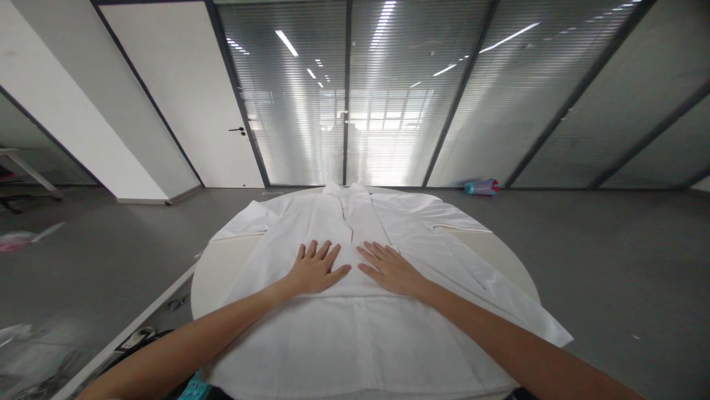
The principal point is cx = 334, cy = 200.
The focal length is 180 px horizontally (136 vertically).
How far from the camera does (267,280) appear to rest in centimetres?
36.6

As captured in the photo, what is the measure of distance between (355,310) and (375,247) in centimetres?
17.2

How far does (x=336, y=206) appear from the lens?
2.053 feet

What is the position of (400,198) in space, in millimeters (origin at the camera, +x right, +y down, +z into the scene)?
(256, -9, 684)

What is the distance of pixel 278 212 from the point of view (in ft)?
1.97

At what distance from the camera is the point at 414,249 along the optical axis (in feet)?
1.42

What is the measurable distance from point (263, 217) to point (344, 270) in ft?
1.15

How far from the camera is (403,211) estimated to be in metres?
0.59

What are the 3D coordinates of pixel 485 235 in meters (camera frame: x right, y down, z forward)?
(0.430, 0.132, 0.499)

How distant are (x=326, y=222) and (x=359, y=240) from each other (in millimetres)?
134

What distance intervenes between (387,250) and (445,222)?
255 mm

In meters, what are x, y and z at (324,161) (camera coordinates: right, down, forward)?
(-0.309, -1.541, 5.234)

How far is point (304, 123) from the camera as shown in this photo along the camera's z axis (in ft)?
12.27

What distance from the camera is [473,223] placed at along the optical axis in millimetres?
552

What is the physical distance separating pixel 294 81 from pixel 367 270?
4.22 m

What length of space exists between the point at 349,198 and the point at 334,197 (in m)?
0.06

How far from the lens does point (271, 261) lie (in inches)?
16.29

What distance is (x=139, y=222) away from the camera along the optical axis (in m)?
1.73
